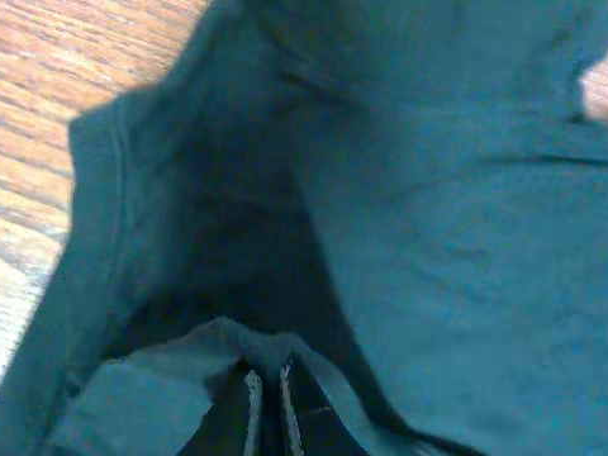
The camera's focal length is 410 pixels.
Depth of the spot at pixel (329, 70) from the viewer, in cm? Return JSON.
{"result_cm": 18.0}
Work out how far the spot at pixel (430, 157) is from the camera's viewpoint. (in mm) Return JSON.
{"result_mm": 194}
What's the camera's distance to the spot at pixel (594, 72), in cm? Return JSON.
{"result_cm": 22.1}
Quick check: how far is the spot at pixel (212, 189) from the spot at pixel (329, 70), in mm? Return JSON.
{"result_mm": 73}
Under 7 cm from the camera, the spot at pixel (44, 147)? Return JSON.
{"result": false}
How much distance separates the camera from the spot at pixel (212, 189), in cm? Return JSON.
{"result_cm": 17.1}
